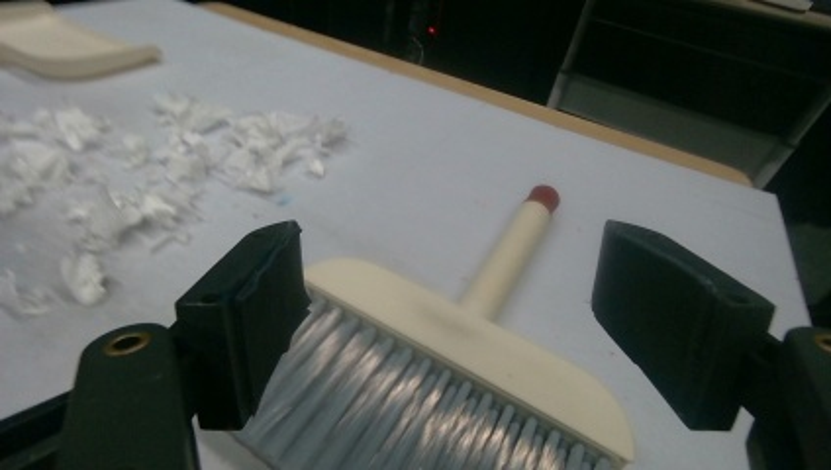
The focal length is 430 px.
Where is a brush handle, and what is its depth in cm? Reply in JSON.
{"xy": [488, 288], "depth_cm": 24.6}
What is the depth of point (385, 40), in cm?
172.5
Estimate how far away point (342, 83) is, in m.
0.453
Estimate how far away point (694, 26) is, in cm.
132.5
